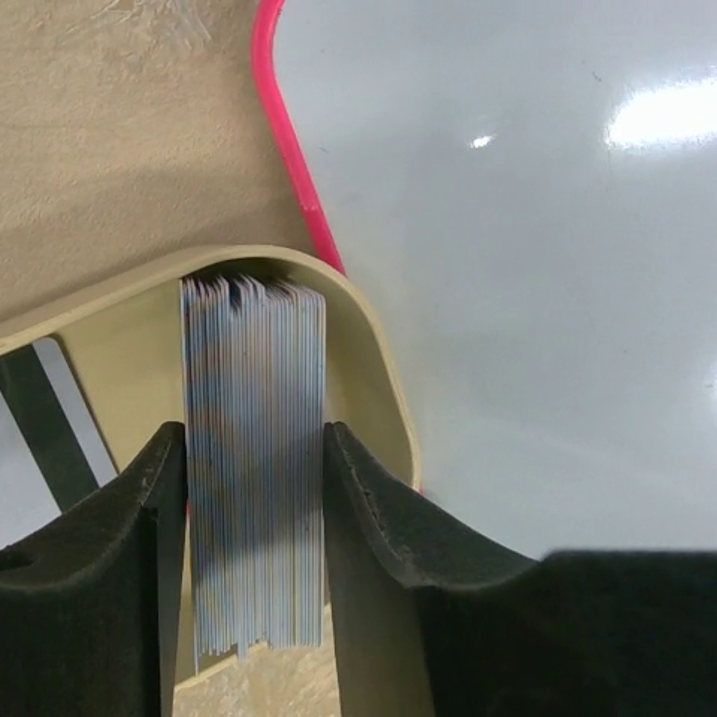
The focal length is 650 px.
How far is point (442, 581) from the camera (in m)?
0.06
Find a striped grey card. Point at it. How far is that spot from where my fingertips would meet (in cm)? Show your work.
Where the fingertips would meet: at (256, 436), depth: about 15.0 cm
Striped grey card: at (253, 321), depth: about 14.3 cm
Ahead = object depth - fingertip depth = 14.3 - 15.0 = -0.7 cm
Right of the fingertips: about -0.1 cm
Down from the fingertips: about -2.6 cm
Straight-line distance = sqrt(ahead^2 + right^2 + down^2) = sqrt((-0.7)^2 + (-0.1)^2 + (-2.6)^2) = 2.7 cm
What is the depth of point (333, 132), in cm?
19.1
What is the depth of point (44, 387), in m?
0.18
